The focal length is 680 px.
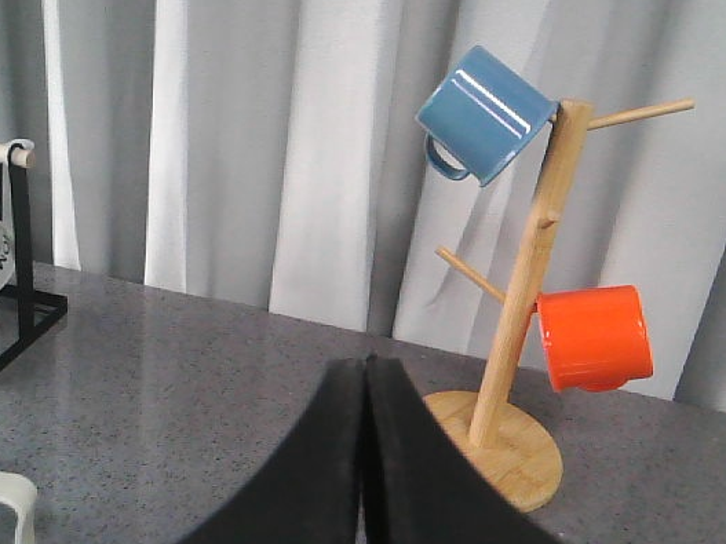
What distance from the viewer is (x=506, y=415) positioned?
593 mm

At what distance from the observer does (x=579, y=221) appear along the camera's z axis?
0.640 meters

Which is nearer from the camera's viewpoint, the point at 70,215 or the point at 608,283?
the point at 608,283

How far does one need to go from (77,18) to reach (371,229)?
0.327m

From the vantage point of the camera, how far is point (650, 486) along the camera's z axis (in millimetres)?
560

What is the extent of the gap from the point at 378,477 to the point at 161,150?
60.7 cm

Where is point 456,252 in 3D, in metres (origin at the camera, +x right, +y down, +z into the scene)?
(0.089, -0.018, 0.646)

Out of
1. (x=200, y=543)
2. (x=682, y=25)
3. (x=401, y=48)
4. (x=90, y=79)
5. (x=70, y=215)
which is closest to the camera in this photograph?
(x=200, y=543)

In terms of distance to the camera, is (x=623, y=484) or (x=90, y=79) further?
(x=90, y=79)

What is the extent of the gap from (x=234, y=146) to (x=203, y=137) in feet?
0.125

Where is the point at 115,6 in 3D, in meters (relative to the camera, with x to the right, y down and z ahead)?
(-0.229, -0.246, 0.622)

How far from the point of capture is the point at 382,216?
0.672 m

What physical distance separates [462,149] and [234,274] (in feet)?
1.185

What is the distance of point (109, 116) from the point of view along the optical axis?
66.6 centimetres

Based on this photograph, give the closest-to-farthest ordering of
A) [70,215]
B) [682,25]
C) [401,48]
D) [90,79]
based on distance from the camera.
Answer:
[682,25] → [401,48] → [90,79] → [70,215]

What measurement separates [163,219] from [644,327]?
1.500 ft

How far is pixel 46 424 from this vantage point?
20.35 inches

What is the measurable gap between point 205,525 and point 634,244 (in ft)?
1.980

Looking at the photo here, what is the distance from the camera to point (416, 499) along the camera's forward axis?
73 mm

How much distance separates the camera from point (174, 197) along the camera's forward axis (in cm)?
66.4

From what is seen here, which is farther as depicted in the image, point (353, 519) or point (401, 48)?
point (401, 48)

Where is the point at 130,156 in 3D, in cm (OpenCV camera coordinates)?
(-23.8, -11.9, 69.3)

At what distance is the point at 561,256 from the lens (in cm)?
65.6
